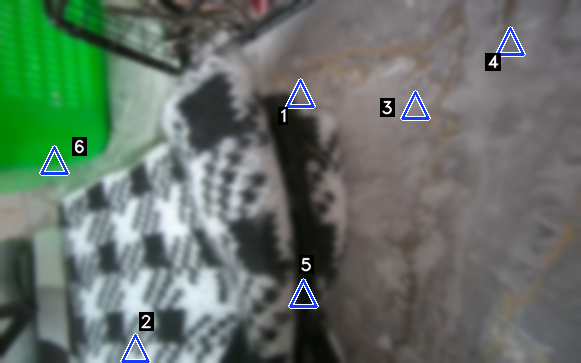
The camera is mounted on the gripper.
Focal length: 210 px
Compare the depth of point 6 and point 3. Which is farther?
Point 6

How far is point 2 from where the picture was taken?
13 centimeters

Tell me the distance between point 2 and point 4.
23 centimeters

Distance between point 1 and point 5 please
9 centimeters

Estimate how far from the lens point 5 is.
7 centimeters

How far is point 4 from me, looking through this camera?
7 centimeters

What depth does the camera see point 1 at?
11 centimeters

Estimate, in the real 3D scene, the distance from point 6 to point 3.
31 centimeters

